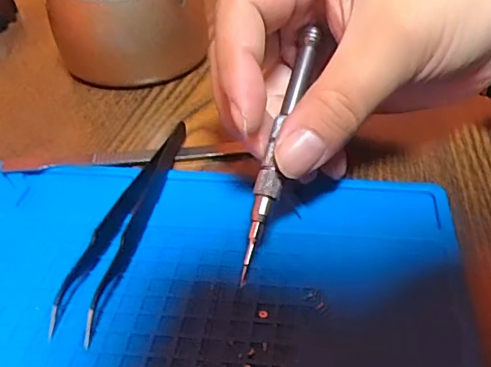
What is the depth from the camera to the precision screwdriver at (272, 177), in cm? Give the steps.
Edge pixels: (312, 25), (241, 285)
Physical size across the line of sight ≈ 10.4 cm
Apparent size = sqrt((312 - 241)^2 + (285 - 25)^2) = 270 px
Focal length ≈ 500 px
Distance = focal length * physical size / apparent size = 500 * 10.4 / 270 = 19.3 cm
